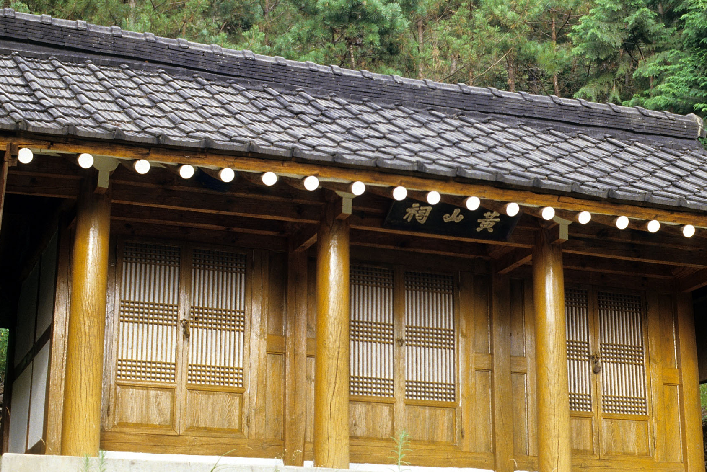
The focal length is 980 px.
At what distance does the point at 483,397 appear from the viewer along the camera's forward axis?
988 centimetres

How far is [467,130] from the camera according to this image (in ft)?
33.6

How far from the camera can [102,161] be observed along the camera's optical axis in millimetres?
7803

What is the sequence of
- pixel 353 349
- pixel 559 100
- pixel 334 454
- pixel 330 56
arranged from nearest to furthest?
pixel 334 454, pixel 353 349, pixel 559 100, pixel 330 56

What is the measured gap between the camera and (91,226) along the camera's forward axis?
7.89m

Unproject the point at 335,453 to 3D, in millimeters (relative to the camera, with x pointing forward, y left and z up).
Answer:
(8107, 147, -1786)

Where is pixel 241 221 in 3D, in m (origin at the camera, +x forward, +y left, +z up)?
(9.27, 1.06, 0.14)

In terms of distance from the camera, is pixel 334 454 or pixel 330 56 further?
pixel 330 56

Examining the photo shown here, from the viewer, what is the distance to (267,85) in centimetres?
1048

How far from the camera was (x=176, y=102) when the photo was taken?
890cm

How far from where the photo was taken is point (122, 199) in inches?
327

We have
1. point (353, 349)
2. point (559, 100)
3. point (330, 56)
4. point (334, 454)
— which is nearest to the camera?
point (334, 454)

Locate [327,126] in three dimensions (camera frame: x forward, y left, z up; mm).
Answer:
(9037, 236, 1014)

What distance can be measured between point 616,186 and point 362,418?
323cm

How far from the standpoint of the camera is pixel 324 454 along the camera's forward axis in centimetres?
811

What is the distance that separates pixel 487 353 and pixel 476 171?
259cm

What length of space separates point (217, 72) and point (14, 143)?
372 centimetres

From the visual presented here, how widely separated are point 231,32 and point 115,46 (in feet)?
46.1

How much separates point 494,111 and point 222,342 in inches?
168

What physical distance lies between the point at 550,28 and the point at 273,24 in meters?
7.42

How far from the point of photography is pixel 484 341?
10046mm

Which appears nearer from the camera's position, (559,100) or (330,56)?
(559,100)
